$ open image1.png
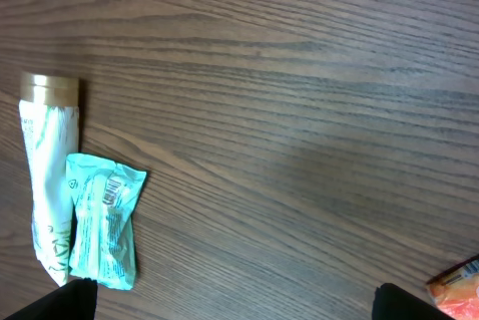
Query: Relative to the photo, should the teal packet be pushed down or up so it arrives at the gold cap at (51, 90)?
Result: up
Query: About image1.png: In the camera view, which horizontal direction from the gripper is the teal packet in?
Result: left
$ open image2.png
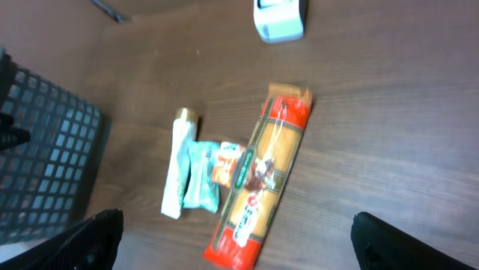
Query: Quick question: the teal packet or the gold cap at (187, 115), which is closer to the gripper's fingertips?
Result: teal packet
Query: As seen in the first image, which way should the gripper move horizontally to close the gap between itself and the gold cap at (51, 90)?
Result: left
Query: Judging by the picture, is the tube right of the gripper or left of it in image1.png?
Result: left
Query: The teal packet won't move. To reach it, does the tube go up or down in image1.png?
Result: down
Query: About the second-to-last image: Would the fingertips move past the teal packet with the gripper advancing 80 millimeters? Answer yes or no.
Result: No
